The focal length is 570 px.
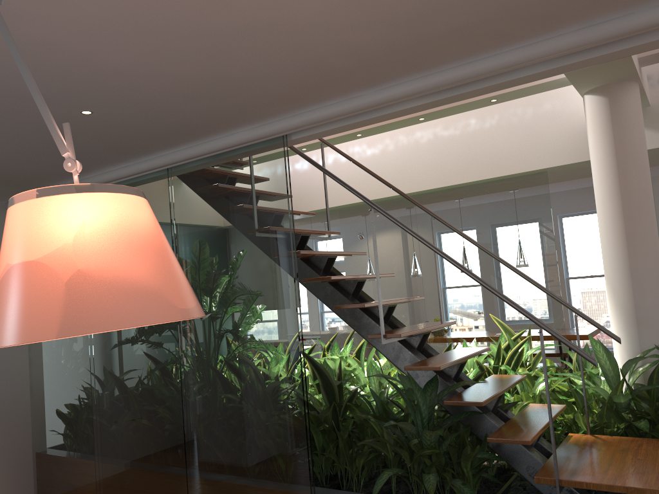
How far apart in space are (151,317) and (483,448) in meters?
2.39

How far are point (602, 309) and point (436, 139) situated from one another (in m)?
5.19

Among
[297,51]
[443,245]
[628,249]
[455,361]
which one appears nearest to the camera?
[297,51]

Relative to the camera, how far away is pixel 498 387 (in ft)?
9.89

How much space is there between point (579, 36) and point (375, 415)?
2.12 meters

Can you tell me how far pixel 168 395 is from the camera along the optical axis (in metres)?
3.53

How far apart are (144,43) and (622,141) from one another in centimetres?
288

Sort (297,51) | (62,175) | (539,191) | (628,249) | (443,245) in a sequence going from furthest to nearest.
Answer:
(443,245), (539,191), (62,175), (628,249), (297,51)

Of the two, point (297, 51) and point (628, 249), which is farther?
point (628, 249)

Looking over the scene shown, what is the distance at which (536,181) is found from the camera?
15.5 ft

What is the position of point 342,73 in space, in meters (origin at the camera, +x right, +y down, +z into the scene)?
(0.05, -0.74, 2.43)

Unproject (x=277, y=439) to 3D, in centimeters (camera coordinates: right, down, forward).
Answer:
(-28, 103, 304)

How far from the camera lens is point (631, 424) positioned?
3.14 metres

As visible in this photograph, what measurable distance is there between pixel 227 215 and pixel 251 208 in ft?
0.60

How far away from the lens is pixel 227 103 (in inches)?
106

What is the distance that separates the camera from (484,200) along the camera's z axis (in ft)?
16.3

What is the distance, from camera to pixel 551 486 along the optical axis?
2747mm

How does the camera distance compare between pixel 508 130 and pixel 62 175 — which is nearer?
pixel 62 175

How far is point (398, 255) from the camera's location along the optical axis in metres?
5.42

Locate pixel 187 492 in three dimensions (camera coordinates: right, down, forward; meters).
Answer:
(-0.85, 1.47, 3.42)

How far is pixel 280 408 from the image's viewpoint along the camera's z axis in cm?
304

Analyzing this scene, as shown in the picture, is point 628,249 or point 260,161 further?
point 628,249

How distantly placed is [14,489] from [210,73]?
12.2ft
